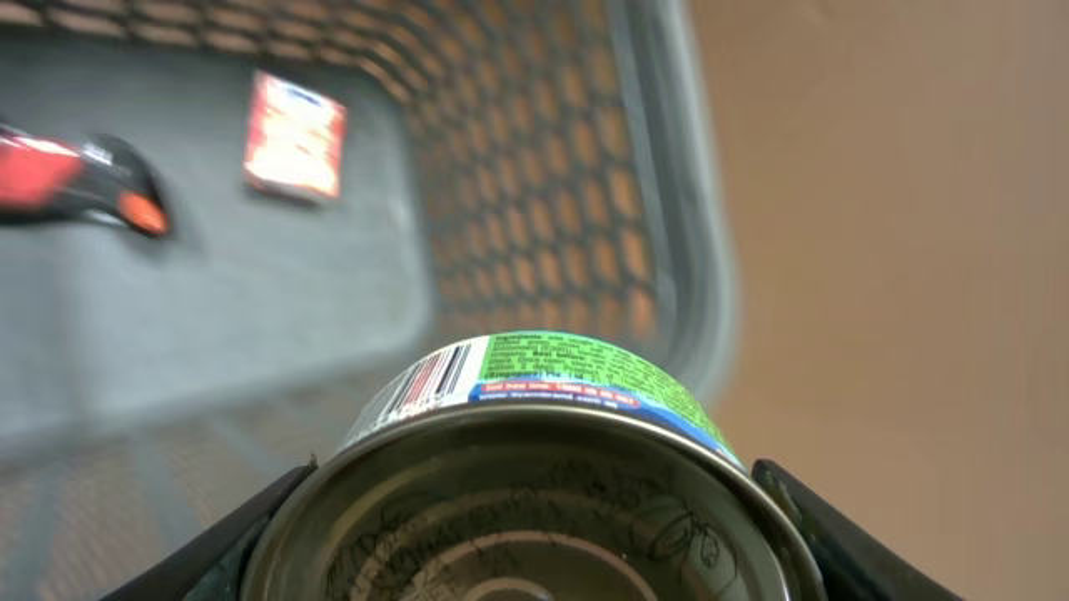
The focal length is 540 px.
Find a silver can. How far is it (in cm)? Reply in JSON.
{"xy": [531, 478], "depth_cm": 6.6}
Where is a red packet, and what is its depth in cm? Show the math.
Pixel: (298, 119)
Edge pixels: (289, 196), (302, 88)
Span in pixels = sqrt((302 - 289)**2 + (196 - 88)**2) = 109 px
Physical span ~ 7.6 cm
Distance = focal length * physical span / span in pixels = 540 * 7.6 / 109 = 37.7 cm
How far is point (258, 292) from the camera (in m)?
0.367
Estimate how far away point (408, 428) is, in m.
0.062
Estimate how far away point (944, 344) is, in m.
0.478
